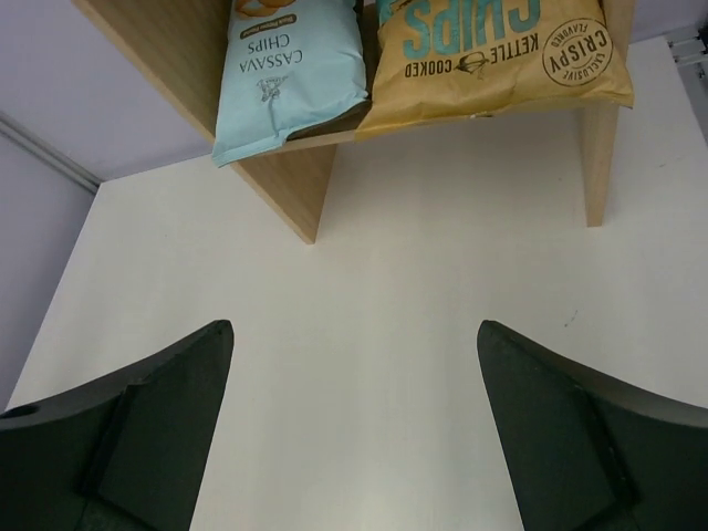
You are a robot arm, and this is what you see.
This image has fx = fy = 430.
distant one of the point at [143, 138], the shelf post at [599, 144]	the point at [143, 138]
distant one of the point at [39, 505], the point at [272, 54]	the point at [272, 54]
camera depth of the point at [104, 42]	26.6 inches
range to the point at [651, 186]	19.8 inches
